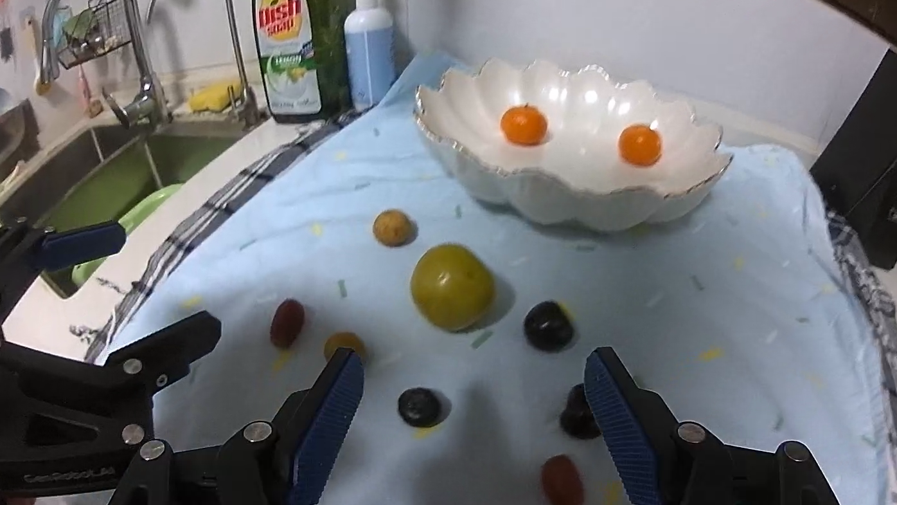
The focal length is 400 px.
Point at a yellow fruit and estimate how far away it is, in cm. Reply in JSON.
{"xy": [452, 287], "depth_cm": 20.5}
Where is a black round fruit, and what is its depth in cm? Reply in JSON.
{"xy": [549, 328], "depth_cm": 20.8}
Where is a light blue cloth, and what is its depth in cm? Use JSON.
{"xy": [727, 307], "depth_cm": 23.7}
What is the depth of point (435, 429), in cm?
17.9
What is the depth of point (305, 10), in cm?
35.9
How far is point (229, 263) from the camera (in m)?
0.256
